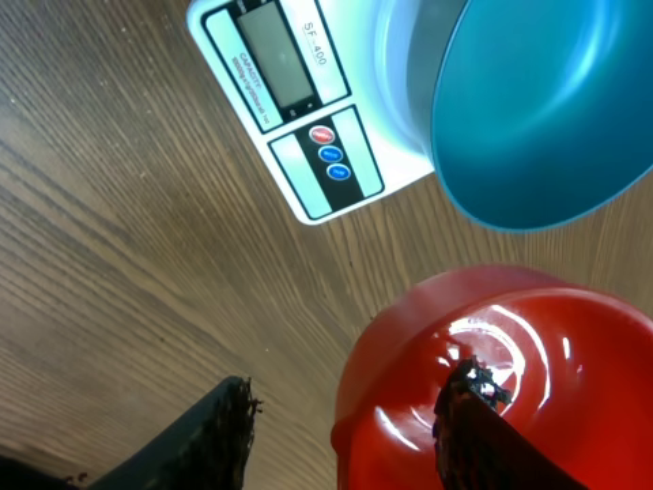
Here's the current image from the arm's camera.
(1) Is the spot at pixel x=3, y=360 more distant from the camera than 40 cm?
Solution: No.
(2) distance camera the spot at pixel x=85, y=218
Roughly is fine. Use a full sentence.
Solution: The image puts the spot at pixel x=85, y=218 at a depth of 27 cm.
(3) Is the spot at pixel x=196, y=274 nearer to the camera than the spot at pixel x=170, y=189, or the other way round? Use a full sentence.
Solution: Between the spot at pixel x=170, y=189 and the spot at pixel x=196, y=274, the one more in the foreground is the spot at pixel x=170, y=189.
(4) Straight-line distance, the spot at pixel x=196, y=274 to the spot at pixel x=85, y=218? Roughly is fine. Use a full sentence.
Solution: The real-world distance between the spot at pixel x=196, y=274 and the spot at pixel x=85, y=218 is approximately 8 cm.
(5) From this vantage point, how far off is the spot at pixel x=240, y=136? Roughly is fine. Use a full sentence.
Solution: The distance between the camera and the spot at pixel x=240, y=136 comes out to 27 cm.
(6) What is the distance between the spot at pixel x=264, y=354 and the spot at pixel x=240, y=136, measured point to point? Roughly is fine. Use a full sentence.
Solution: As the crow flies, the spot at pixel x=264, y=354 to the spot at pixel x=240, y=136 is 21 cm.
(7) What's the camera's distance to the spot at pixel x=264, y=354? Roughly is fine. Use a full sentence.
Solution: The camera sees the spot at pixel x=264, y=354 at a depth of 39 cm.
